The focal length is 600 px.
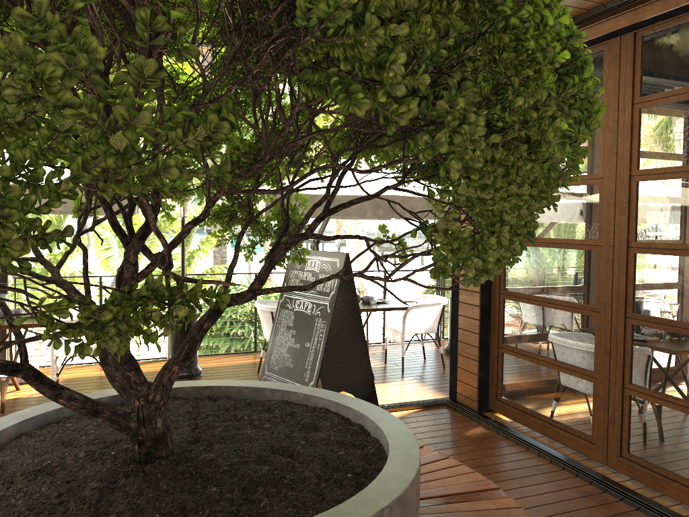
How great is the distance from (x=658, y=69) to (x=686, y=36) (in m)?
0.23

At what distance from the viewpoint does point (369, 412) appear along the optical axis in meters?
2.43

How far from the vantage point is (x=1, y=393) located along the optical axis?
16.5ft

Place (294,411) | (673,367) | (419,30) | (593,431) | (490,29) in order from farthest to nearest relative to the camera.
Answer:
(593,431) → (673,367) → (294,411) → (490,29) → (419,30)

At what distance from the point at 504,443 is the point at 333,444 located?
2.70 m

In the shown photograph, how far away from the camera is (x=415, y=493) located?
1836 millimetres

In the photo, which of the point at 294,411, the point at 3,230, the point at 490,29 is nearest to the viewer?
the point at 3,230

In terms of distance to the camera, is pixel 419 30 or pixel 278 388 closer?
pixel 419 30

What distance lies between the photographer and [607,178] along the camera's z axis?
12.9ft

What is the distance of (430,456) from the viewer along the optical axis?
281 cm

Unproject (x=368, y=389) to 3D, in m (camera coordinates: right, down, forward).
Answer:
(0.19, 1.14, 4.76)

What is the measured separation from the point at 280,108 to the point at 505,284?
3.88m

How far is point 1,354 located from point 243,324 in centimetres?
608

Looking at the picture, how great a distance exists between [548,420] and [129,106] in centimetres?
438

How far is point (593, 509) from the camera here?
3415mm

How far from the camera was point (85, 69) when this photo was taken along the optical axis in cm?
72

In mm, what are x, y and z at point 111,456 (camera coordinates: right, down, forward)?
(-762, 683, 1951)

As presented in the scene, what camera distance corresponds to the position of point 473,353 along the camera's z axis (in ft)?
16.9

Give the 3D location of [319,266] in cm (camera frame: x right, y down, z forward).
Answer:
(-19, 15, 468)

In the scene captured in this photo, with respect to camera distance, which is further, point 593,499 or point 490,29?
point 593,499

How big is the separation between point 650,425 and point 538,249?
4.84 ft

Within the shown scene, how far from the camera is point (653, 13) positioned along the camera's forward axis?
11.4ft

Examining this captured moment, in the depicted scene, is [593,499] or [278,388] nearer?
[278,388]
